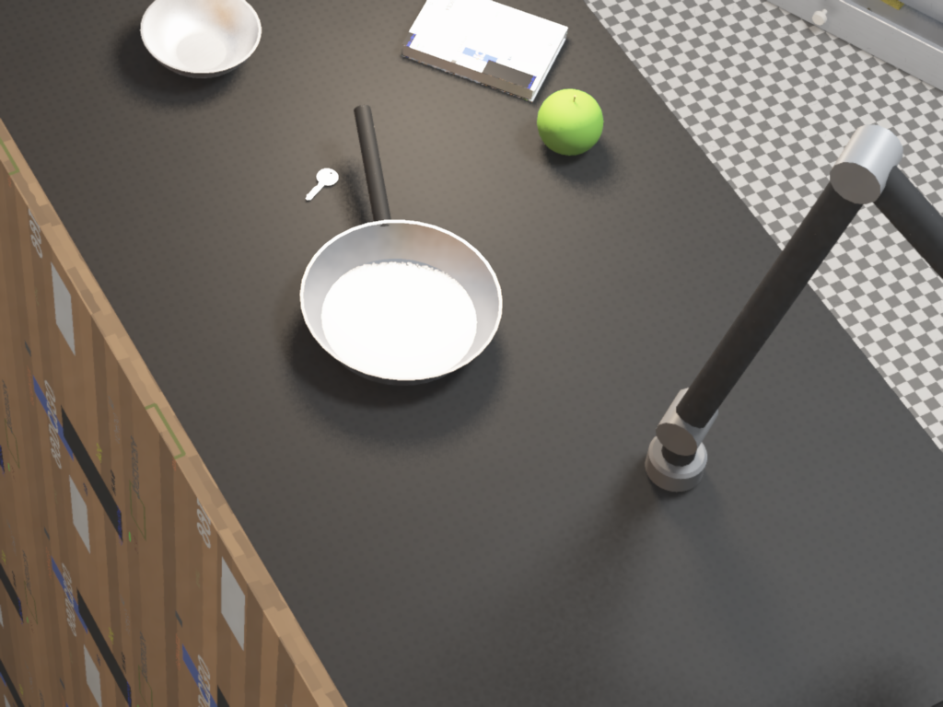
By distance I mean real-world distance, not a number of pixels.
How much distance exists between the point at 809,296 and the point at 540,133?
0.398 meters

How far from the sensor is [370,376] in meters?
2.752

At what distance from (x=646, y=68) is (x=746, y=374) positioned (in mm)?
1660

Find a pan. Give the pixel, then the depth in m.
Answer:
(399, 291), 2.862 m

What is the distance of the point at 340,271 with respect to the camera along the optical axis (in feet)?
9.395

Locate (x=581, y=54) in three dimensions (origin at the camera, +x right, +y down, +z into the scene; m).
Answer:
(0.146, -0.396, 3.131)

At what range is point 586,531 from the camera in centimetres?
268.5

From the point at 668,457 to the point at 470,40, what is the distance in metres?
0.698

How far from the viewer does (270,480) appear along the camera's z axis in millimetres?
2688

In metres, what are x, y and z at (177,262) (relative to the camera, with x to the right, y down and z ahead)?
(-0.357, -0.110, 2.862)

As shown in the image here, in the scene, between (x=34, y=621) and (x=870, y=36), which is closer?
(x=34, y=621)

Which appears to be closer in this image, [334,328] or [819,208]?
[819,208]

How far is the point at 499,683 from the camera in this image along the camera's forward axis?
255.8 cm

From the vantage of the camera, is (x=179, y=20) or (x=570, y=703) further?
(x=179, y=20)

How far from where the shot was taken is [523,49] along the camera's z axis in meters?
3.098

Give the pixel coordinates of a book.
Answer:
(485, 44)

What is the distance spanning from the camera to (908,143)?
4.349 metres

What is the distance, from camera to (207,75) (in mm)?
2999

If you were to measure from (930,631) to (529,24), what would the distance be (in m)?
0.990
